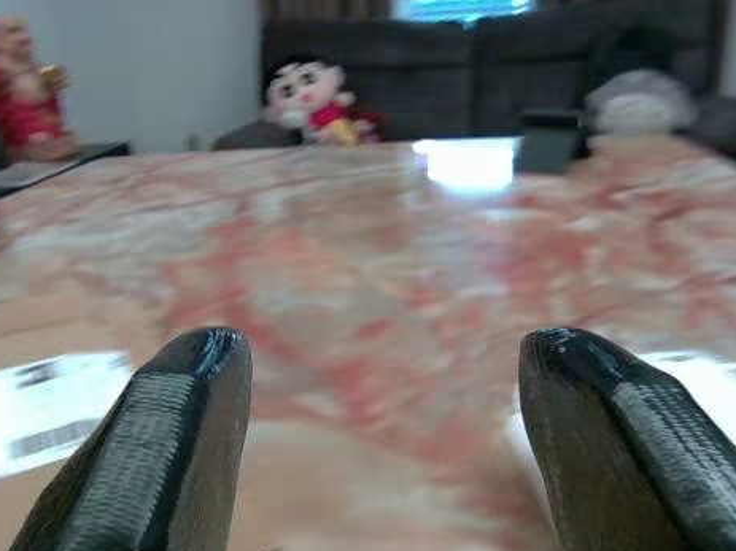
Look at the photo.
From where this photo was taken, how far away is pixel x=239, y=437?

3.8 inches

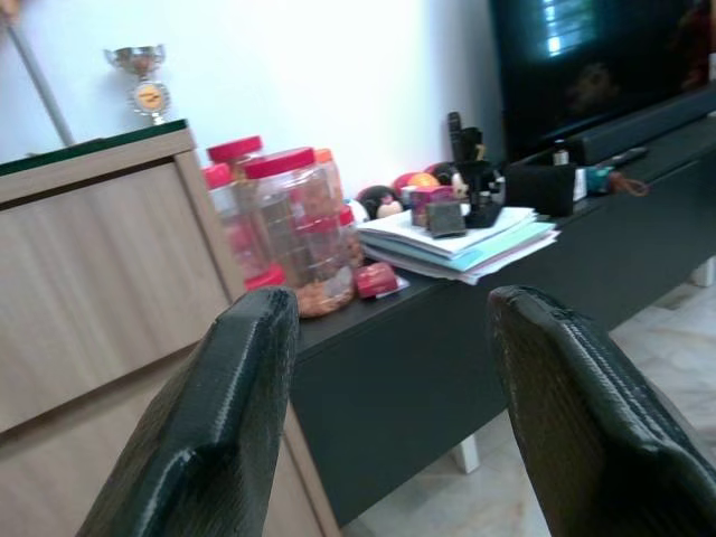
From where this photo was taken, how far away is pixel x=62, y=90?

31.1 inches

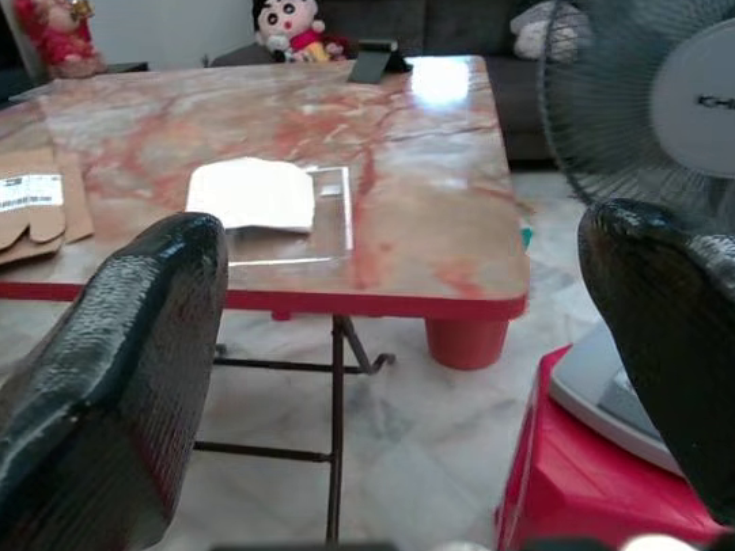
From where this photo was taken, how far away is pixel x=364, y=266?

15.7 inches

